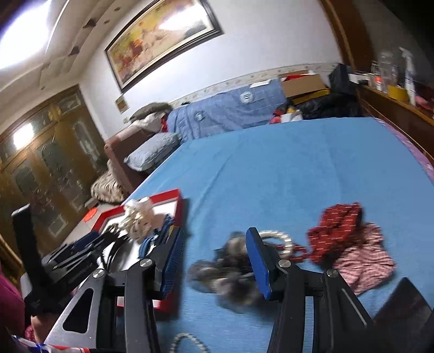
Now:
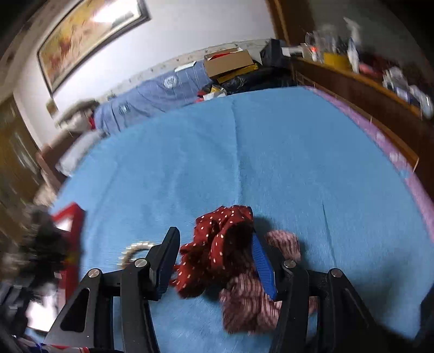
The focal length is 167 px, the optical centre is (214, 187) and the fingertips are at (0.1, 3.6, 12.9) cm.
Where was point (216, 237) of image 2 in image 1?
[345, 221]
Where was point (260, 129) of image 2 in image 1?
[347, 154]
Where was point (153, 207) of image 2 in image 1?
[271, 203]
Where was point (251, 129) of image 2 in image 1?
[341, 153]
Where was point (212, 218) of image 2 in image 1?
[337, 210]
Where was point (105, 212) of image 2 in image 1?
[215, 202]
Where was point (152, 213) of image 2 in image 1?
[270, 207]
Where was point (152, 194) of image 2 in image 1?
[267, 193]
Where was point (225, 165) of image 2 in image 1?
[327, 178]
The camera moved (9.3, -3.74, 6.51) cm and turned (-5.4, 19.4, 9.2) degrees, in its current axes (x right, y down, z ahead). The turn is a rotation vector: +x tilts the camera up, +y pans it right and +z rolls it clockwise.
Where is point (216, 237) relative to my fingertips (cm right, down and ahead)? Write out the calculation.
Match in image 1: (345, 221)
Lens distortion: too large to triangulate
Estimated depth ≈ 11.5 cm
Right of the camera ≈ 0.2 cm
Down from the camera ≈ 3.6 cm
From the fingertips = (right, down, depth) − fingertips = (0.2, 3.6, 11.5) − (0.1, 3.6, 12.9) = (0.1, 0.0, -1.4) cm
Would closing now pinch that exact spot? yes
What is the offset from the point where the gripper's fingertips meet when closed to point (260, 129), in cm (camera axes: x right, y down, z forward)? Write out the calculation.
Match in image 1: (347, 154)
Lens distortion: too large to triangulate
Estimated depth ≈ 30.1 cm
Right of the camera ≈ 9.0 cm
Down from the camera ≈ -11.1 cm
From the fingertips = (right, down, depth) − fingertips = (9.0, -11.1, 30.1) − (0.1, 3.6, 12.9) = (8.9, -14.7, 17.2) cm
Would closing now pinch that exact spot? no
